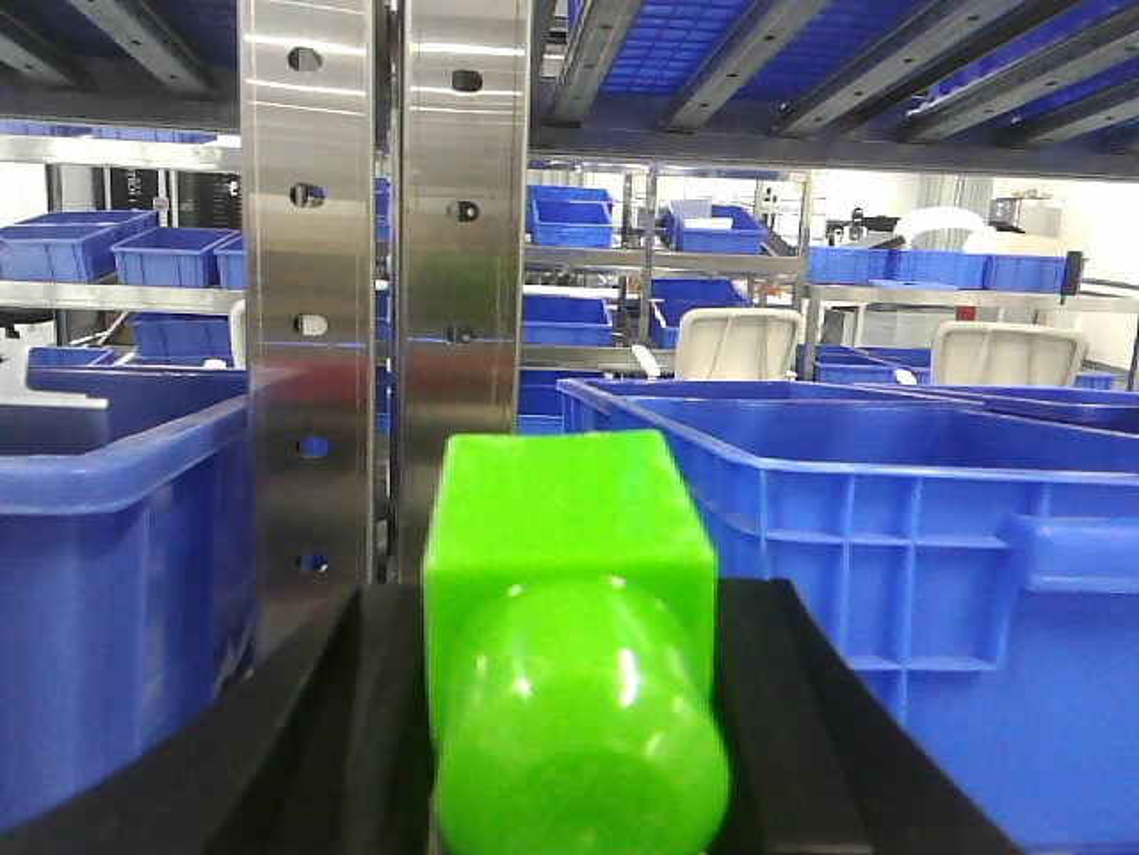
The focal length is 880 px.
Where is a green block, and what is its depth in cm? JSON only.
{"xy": [570, 537], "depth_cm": 9.1}
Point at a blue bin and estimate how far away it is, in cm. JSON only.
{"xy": [855, 537], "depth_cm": 31.5}
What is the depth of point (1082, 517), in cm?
31.9
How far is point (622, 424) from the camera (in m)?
0.592
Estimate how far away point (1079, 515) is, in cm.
31.9
